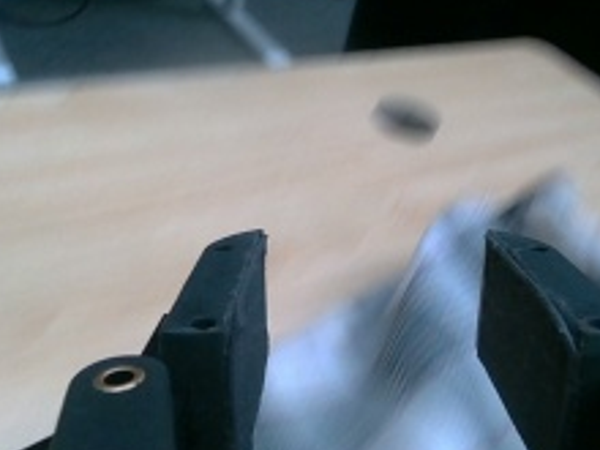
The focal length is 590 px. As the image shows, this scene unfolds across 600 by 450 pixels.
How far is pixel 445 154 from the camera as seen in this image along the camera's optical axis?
0.410m

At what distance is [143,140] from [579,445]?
315 mm

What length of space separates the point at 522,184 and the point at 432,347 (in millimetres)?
193

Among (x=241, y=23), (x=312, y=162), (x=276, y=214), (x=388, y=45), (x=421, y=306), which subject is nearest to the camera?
(x=421, y=306)

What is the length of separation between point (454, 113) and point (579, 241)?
0.149 meters

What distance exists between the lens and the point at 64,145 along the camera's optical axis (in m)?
0.330

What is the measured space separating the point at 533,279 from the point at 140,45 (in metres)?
1.723

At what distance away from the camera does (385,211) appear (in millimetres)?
347

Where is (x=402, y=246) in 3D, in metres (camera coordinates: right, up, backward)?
(0.056, -0.012, -0.325)

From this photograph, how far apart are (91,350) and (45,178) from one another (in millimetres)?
111

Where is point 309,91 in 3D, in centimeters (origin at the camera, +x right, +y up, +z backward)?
(0.7, 9.6, -43.3)

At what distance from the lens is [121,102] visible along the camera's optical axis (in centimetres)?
37.3

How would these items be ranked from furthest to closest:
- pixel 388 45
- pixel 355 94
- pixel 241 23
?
pixel 241 23
pixel 388 45
pixel 355 94

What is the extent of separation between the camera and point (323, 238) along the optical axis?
1.031 feet

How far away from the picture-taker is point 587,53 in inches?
47.95

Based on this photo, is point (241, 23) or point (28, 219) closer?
point (28, 219)

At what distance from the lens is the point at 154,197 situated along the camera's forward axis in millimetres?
315

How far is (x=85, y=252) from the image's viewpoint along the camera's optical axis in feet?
0.911

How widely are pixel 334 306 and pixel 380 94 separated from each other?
22.6 centimetres

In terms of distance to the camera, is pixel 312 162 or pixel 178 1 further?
pixel 178 1

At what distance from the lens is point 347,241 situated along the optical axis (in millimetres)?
317

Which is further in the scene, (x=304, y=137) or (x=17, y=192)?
(x=304, y=137)

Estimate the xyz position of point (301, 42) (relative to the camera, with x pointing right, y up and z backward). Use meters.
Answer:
(0.006, 0.577, -1.899)
